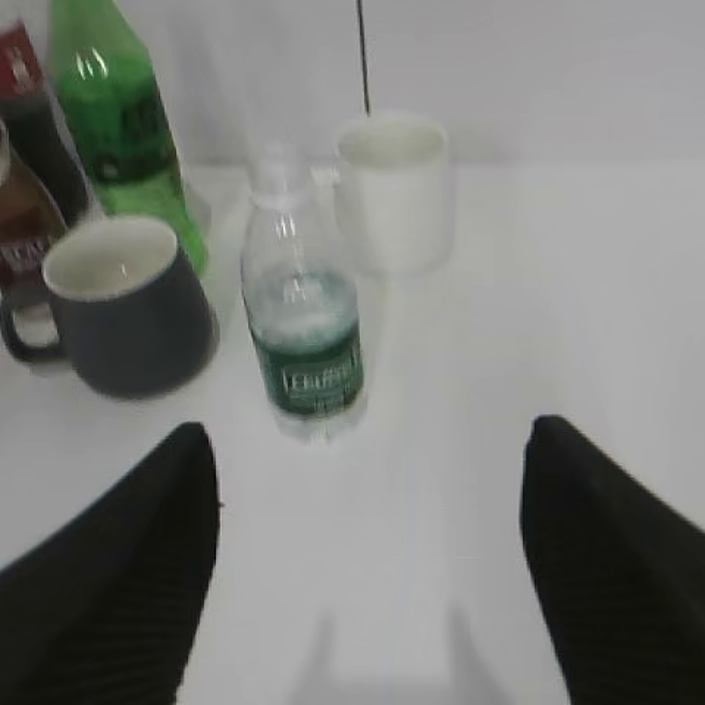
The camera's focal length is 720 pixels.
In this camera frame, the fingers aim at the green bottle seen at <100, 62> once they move up.
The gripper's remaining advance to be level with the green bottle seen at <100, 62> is 348 mm.
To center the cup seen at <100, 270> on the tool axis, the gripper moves 162 mm left and 81 mm down.
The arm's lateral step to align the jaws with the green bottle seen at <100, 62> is 150 mm left.
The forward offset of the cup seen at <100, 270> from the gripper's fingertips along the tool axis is 327 mm.
